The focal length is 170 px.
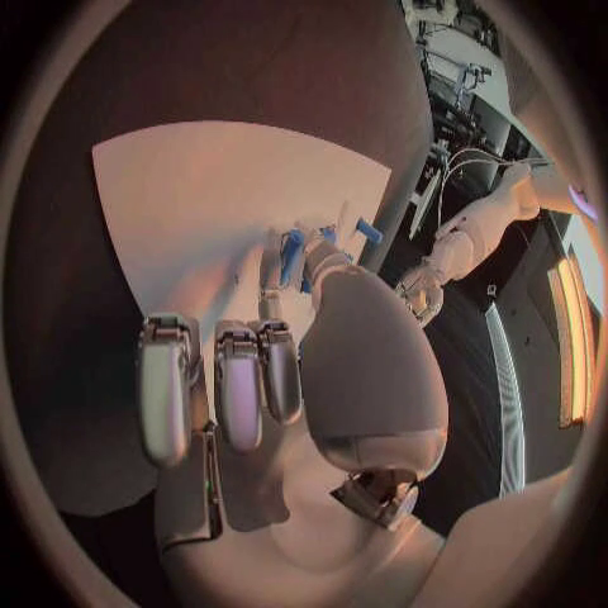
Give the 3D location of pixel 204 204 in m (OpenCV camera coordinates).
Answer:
(-0.060, -0.049, 0.091)

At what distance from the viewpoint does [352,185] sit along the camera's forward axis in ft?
0.663

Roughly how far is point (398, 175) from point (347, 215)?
0.758ft

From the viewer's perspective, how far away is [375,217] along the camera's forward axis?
13.16 inches

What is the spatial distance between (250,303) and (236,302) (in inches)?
0.74

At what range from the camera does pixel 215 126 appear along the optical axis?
2.72 inches

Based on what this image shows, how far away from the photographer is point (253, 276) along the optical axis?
15.8 centimetres

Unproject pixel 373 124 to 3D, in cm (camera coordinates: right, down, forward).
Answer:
(9.4, -18.4, 16.3)

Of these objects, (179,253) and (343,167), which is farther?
(343,167)

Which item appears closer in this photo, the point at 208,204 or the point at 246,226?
the point at 208,204

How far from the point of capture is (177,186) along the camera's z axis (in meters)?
0.072

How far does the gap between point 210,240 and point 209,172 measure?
37mm

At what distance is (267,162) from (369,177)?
19.0cm

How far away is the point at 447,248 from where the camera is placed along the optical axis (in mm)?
321

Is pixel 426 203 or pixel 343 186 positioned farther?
pixel 426 203

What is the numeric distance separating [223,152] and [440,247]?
47.6 centimetres

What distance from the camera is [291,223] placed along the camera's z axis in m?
0.159

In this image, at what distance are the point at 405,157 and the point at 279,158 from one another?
37.7 centimetres

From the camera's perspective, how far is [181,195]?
7.7 centimetres

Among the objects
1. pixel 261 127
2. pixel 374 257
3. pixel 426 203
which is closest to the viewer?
pixel 261 127

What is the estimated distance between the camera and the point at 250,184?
0.107 m

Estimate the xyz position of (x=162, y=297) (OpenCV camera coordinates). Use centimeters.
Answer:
(-9.5, -0.3, 9.6)

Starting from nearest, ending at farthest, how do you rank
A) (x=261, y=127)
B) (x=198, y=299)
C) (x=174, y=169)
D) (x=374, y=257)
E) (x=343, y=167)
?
1. (x=174, y=169)
2. (x=261, y=127)
3. (x=198, y=299)
4. (x=343, y=167)
5. (x=374, y=257)
